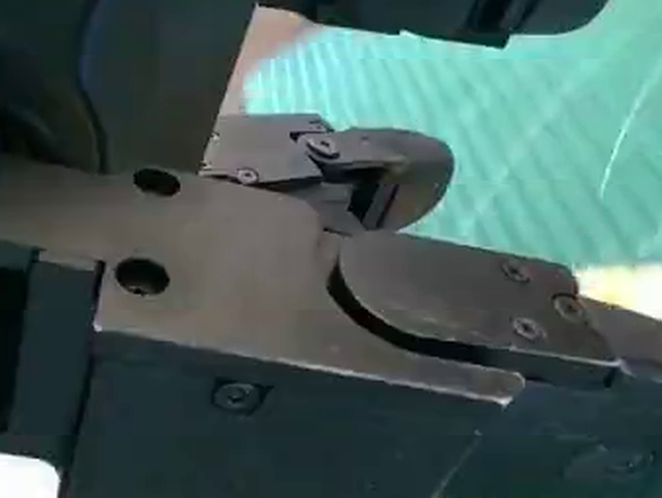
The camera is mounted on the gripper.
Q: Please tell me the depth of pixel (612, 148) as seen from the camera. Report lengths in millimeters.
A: about 266 mm
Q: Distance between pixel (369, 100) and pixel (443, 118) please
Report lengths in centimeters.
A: about 5.2 cm
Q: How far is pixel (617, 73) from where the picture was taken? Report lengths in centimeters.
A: about 28.9 cm
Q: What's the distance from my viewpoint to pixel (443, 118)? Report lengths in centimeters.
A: about 32.7 cm
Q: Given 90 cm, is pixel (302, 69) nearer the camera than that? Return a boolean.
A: true
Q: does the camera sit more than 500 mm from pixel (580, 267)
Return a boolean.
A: false
